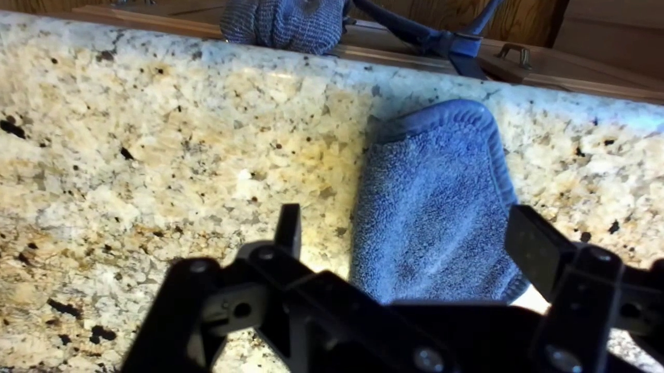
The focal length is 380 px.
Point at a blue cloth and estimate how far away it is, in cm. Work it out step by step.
Pixel: (437, 197)
Endpoints: (357, 202), (516, 200)
Size in pixels = √((516 - 357)² + (202 - 200)²) = 159 px
Physical size ≈ 12.0 cm
Depth = focal length × physical size / size in pixels = 380 × 12.0 / 159 = 28.7 cm
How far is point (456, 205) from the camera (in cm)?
27.4
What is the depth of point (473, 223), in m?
0.291
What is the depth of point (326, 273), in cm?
9.9
